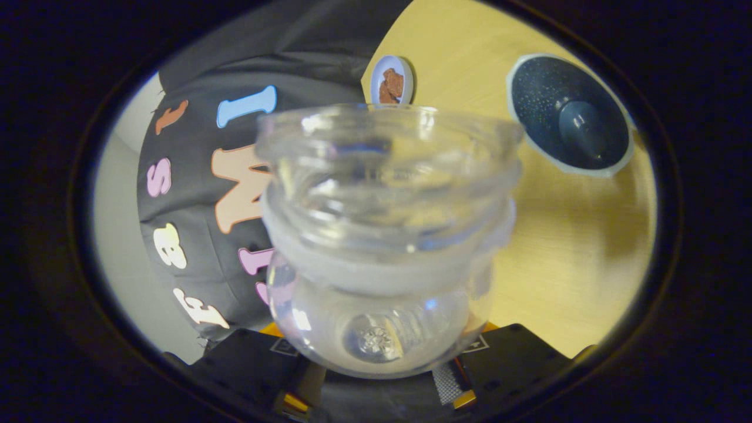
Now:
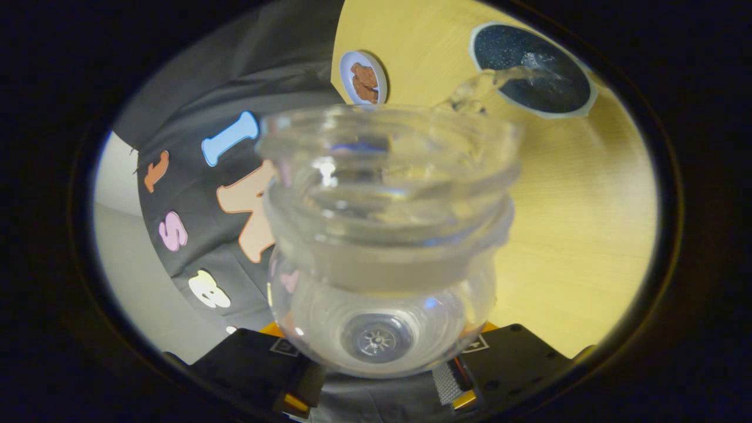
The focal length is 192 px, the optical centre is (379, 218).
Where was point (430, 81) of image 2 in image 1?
[452, 104]
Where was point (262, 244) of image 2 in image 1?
[238, 216]
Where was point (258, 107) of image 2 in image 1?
[285, 85]
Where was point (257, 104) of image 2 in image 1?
[284, 82]
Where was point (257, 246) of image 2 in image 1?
[232, 217]
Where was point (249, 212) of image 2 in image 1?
[235, 182]
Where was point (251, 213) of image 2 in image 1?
[237, 183]
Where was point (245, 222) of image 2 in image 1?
[228, 190]
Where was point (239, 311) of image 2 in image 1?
[192, 276]
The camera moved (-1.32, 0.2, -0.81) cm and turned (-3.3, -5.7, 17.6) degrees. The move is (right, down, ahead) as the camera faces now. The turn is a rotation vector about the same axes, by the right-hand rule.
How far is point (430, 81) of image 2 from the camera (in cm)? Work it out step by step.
In image 1: (452, 104)
Lens distortion: too large to triangulate
Depth by eye ≈ 22.0 cm
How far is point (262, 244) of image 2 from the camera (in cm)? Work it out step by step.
In image 1: (238, 216)
Lens distortion: too large to triangulate
Depth by eye ≈ 63.7 cm
